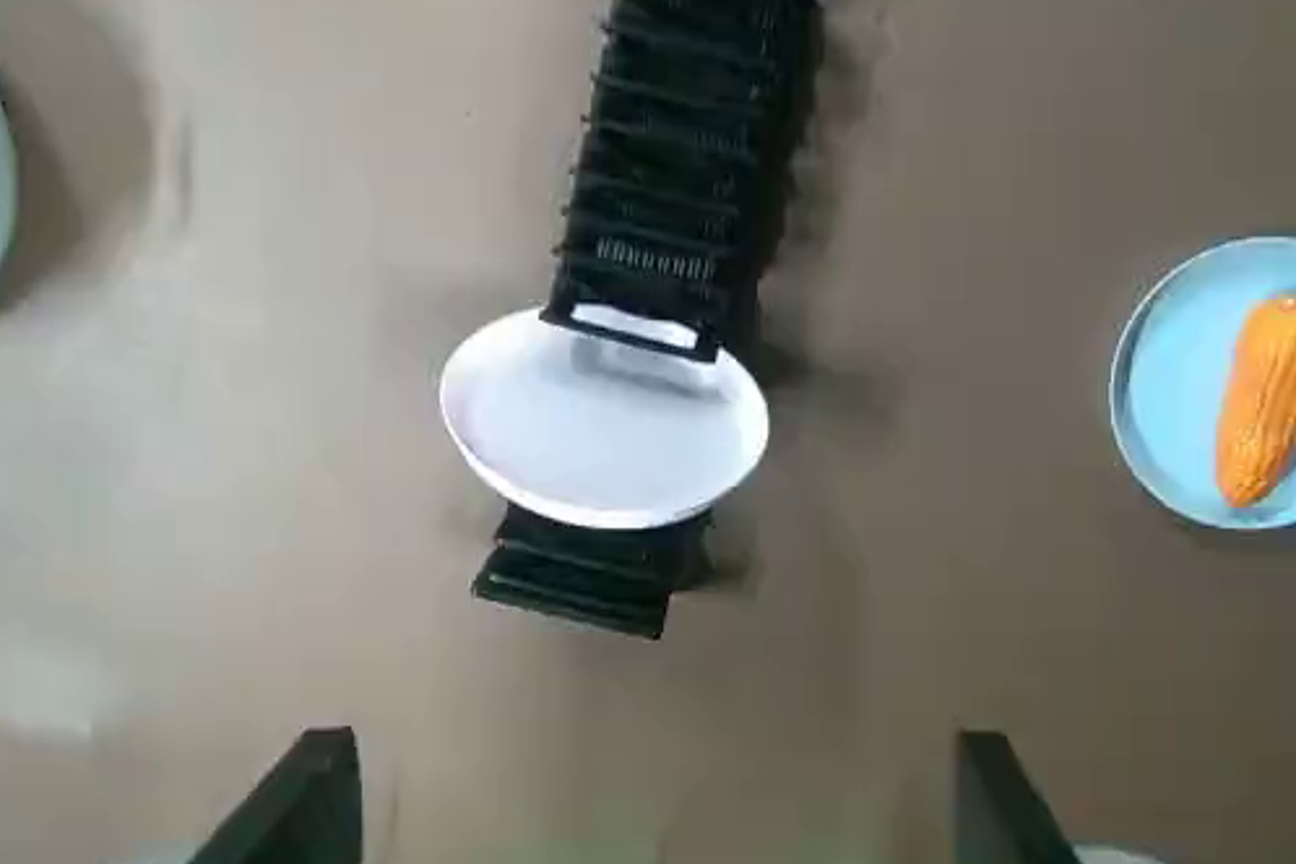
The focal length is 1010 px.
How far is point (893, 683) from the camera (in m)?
0.689
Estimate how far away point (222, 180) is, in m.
0.650
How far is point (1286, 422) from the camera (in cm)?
60.4
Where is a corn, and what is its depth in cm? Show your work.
Position in the image: (1263, 396)
Opposite edges: (1246, 507), (1290, 298)
Apparent span = √((1290 - 1246)² + (507 - 298)²) = 214 px
True span ≈ 13.0 cm
Depth = focal length · true span / apparent span = 1010 · 13.0 / 214 = 61.4 cm
